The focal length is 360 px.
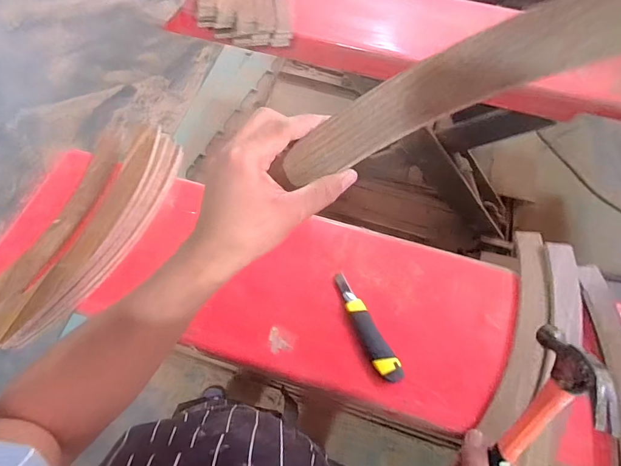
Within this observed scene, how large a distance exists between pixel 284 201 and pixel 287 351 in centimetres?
38.0

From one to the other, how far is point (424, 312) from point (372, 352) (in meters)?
0.12

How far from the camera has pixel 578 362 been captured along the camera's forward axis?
33.5 cm

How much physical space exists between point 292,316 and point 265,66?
194.7 centimetres

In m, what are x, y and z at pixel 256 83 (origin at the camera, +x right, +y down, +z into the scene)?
(-0.328, -0.903, 2.175)

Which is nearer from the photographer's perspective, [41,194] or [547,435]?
[547,435]

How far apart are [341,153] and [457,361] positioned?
457mm

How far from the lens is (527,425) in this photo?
36.3 centimetres

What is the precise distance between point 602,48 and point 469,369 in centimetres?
50.4

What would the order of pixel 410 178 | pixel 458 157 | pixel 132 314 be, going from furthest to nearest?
pixel 410 178 > pixel 458 157 > pixel 132 314

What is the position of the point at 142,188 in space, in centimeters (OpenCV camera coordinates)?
(-30.9, -8.2, 64.9)

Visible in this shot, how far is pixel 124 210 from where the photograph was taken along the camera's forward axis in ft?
2.02

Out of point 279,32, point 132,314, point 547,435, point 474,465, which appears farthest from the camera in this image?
point 279,32

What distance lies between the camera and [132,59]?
2.24 metres

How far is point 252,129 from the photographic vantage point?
0.31m

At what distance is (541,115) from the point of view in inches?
42.32

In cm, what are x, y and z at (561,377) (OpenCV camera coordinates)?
(22.9, 13.2, 34.6)

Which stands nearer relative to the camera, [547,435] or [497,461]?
[497,461]

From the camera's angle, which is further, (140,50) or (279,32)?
(140,50)

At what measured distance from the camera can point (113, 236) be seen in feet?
1.98

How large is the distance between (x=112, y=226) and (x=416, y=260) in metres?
0.55

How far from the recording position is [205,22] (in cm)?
91.0

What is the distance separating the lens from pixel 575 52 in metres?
0.24
